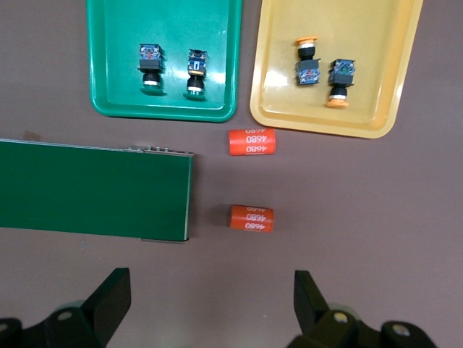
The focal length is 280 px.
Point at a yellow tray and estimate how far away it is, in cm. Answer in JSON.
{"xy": [370, 32], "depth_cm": 49.4}
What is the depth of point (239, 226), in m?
0.520
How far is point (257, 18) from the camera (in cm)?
48.5
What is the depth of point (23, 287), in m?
0.577
